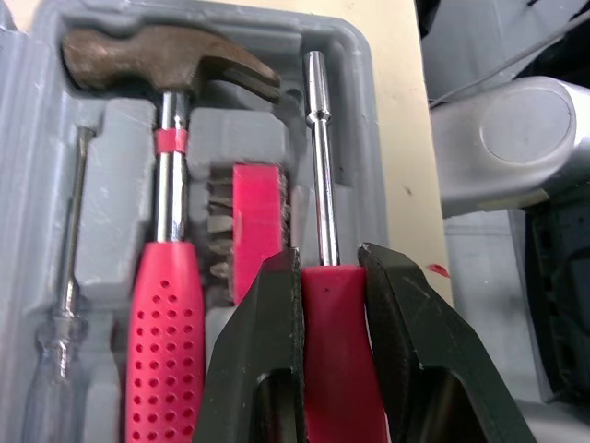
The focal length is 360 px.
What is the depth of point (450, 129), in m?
0.28
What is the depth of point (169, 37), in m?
0.12
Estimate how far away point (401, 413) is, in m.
0.06
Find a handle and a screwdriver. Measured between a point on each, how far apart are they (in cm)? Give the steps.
Handle: at (167, 325), depth ≈ 10.3 cm
Screwdriver: at (53, 414), depth ≈ 9.7 cm
Difference across the image ≈ 3.7 cm
Depth difference = 10.3 - 9.7 = 0.6 cm
Distance = sqrt(difference across the image^2 + depth difference^2) = sqrt(3.7^2 + 0.6^2) = 3.7 cm
